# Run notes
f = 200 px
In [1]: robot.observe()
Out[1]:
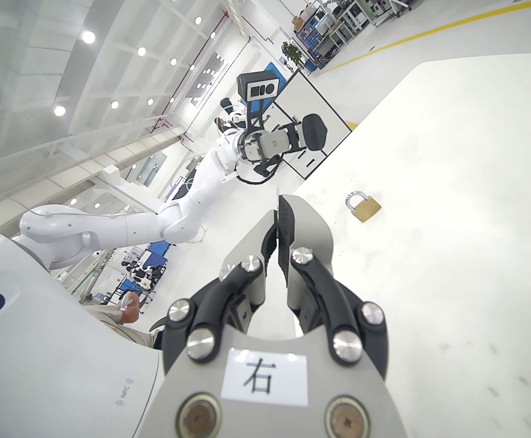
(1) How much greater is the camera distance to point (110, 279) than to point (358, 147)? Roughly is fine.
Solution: 4.1 m.
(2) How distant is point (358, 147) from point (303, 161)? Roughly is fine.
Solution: 1.8 m.
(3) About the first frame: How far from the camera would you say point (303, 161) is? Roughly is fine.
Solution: 2.3 m.
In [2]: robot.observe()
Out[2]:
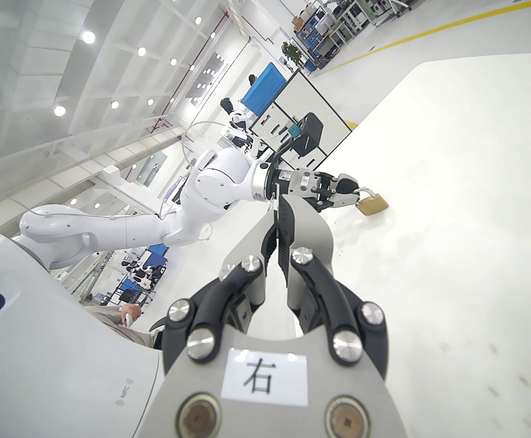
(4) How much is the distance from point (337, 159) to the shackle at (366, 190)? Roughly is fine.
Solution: 0.3 m.
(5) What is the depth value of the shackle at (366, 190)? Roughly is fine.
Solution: 0.3 m.
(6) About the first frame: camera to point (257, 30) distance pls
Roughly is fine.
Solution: 5.3 m.
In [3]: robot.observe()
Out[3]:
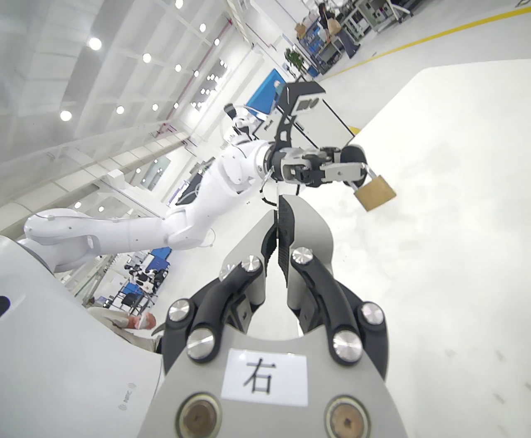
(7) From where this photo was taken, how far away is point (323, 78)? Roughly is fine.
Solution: 5.5 m.
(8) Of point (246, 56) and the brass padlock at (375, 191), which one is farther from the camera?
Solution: Point (246, 56).
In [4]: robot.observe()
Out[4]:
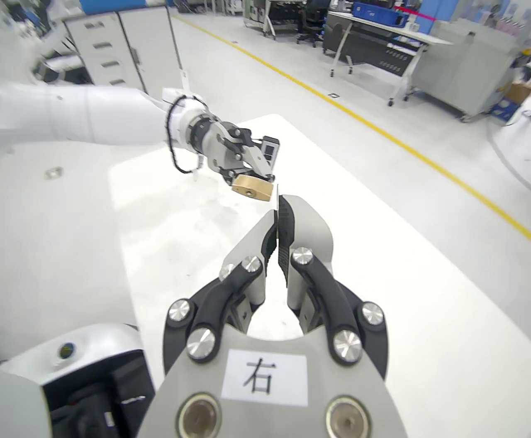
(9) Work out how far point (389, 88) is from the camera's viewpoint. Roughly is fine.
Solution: 2.6 m.
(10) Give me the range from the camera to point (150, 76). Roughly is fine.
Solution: 2.0 m.
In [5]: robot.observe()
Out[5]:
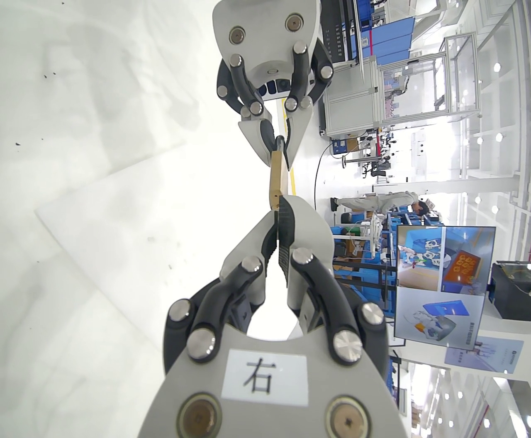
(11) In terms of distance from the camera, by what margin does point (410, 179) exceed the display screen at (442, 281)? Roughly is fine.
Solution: 4.0 m.
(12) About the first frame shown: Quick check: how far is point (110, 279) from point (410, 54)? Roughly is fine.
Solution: 7.1 m.
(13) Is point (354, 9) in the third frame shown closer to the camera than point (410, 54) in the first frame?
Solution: No.
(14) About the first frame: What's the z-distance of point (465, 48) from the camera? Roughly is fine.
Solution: 1.5 m.
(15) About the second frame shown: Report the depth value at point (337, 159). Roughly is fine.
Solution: 0.6 m.
